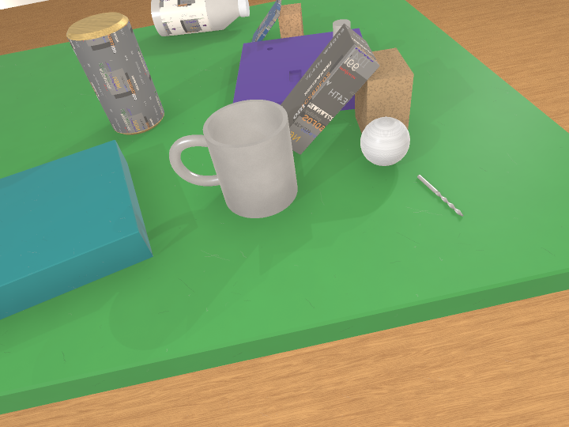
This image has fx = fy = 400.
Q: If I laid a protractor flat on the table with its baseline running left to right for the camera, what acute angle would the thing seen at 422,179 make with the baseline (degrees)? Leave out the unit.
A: 67
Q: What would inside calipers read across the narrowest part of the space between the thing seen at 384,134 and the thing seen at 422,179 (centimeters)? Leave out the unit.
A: 2.2
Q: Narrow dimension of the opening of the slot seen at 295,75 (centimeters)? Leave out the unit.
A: 1.5
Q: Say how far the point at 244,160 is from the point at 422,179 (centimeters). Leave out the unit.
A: 16.5
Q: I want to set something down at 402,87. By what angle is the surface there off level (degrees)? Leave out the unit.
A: 90
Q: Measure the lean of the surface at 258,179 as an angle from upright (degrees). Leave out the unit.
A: 0
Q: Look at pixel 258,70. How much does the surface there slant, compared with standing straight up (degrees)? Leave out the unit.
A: 90
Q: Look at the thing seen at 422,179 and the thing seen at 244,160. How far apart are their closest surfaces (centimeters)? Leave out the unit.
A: 11.1
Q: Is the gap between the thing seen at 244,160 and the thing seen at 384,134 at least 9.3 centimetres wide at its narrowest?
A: no
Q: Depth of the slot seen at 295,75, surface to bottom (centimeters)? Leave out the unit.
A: 0.4
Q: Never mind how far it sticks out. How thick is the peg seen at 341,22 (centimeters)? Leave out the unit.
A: 2.1
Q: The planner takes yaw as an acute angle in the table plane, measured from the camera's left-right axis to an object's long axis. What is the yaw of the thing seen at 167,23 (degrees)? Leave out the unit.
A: 3
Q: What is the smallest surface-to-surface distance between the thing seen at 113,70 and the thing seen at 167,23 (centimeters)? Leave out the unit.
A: 22.2
